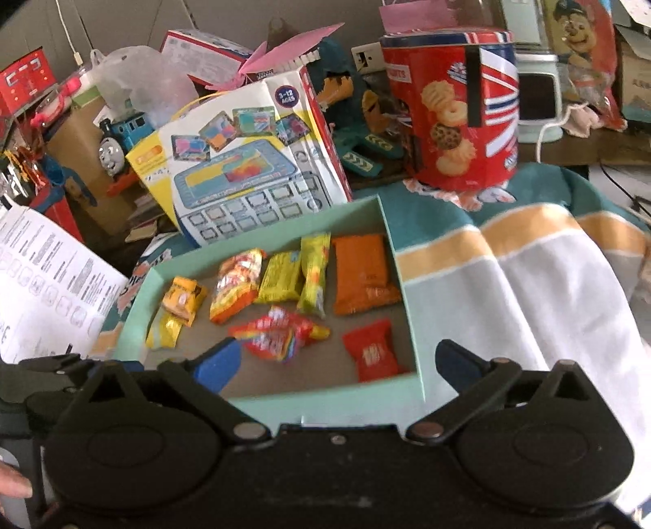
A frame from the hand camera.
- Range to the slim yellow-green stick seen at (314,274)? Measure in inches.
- Somewhere near 13.5 inches.
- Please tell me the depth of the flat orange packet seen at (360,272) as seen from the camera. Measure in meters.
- It's about 0.335 meters away.
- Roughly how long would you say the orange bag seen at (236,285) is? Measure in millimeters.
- around 91 millimeters
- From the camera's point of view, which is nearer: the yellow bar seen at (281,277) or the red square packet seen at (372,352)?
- The red square packet sits closer.
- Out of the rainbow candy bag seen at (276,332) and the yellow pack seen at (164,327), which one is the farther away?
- That's the yellow pack.
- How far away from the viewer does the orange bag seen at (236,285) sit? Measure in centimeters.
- It's roughly 36.2 centimeters from the lens.
